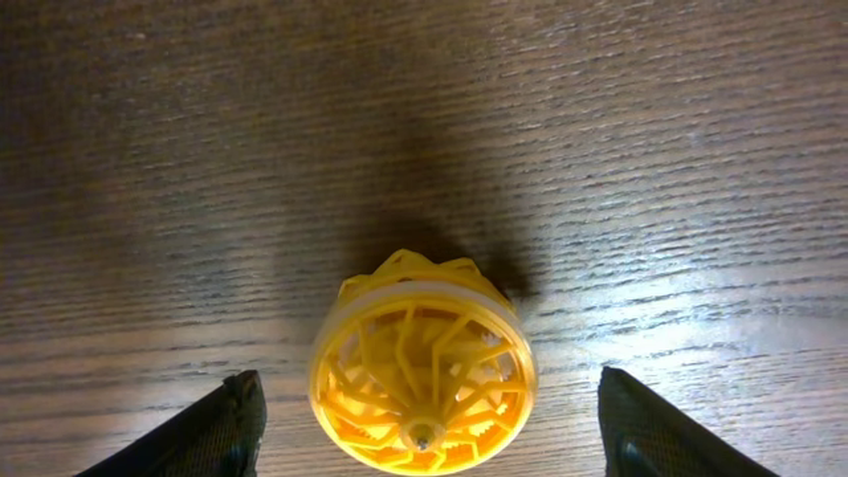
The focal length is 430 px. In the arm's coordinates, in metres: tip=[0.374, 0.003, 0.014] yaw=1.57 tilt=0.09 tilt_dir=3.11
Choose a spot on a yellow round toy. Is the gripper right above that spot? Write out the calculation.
Yellow round toy: at (425, 386)
Where the gripper would land: (419, 394)
Offset right in the picture: about 0.001 m
Offset up in the picture: about 0.005 m
Picture right, in the arm's axes = (cos(yaw), sin(yaw)) = (cos(1.57), sin(1.57)) = (0.001, 1.000)
Picture up, in the arm's axes = (-sin(yaw), cos(yaw)) = (-1.000, 0.001)
Move = offset right * picture right + offset up * picture up = 0.001 * (0.001, 1.000) + 0.005 * (-1.000, 0.001) = (-0.005, 0.001) m
Target = tip + move = (0.374, 0.003) + (-0.005, 0.001) = (0.369, 0.004) m
Length of the move = sqrt((-0.005)^2 + 0.001^2) = 0.005 m
Lined up (within 0.02 m)? 0.005 < 0.02, so yes
